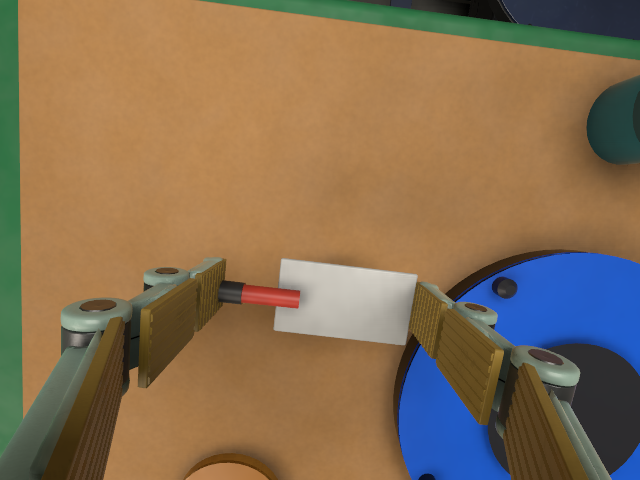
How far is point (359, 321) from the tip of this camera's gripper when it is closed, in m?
0.04

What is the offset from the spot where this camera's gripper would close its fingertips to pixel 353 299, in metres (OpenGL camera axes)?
(0.023, -0.001, -0.014)

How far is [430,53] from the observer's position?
25.7 cm

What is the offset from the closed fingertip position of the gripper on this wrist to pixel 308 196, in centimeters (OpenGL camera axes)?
(-0.9, 7.5, -7.5)

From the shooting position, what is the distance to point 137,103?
25.8 cm

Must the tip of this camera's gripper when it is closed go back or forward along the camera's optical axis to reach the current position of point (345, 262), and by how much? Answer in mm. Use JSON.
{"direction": "forward", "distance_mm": 83}

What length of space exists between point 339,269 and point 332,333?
0.04 m

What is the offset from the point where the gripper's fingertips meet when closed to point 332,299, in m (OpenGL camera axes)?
(0.009, -0.001, -0.014)

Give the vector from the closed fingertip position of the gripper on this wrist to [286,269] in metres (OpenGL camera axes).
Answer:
(-0.021, 0.019, -0.011)

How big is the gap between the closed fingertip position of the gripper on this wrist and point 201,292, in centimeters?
6.8

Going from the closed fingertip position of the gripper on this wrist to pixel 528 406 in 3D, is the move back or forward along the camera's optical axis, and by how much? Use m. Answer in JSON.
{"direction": "back", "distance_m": 0.097}

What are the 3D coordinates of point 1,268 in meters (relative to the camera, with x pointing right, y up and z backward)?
(-0.274, -0.025, -0.276)

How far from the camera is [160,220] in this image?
271 mm

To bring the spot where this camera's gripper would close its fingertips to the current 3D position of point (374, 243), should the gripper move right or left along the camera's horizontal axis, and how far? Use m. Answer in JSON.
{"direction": "right", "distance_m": 0.048}

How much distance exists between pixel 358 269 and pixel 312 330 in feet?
0.17

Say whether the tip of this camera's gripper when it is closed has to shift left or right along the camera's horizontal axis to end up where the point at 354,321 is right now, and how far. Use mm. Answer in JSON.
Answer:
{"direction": "right", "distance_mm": 23}

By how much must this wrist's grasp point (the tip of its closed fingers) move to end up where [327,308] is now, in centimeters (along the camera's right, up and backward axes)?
(0.5, -0.7, -1.5)

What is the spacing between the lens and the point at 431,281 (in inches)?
11.16

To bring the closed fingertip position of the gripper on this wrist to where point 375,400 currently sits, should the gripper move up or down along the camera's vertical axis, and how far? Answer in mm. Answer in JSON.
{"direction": "down", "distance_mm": 111}

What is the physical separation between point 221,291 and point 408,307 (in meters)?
0.12
